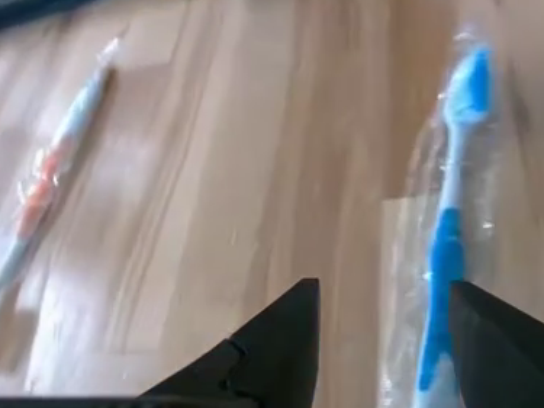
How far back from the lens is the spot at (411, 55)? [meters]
0.204

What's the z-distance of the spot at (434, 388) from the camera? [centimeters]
12.5

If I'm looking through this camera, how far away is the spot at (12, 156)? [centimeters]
32.4

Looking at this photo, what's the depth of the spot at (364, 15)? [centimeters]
23.3

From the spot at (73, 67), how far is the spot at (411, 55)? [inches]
9.6

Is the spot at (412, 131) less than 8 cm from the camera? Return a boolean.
false

